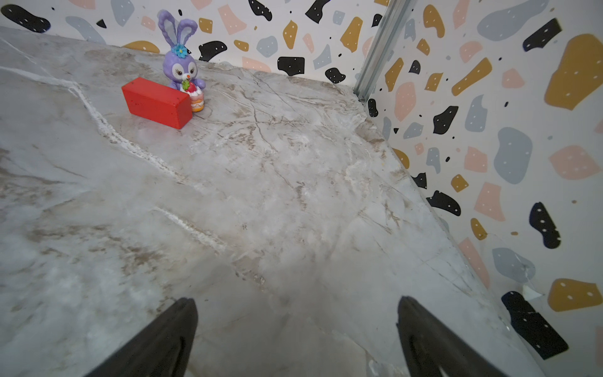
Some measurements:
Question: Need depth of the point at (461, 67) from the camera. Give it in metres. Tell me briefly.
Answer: 0.302m or so.

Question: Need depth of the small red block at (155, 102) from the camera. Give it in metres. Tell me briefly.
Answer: 0.222m or so.

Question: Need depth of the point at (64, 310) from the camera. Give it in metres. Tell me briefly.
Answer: 0.126m or so.

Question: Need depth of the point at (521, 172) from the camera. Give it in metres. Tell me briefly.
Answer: 0.243m or so.

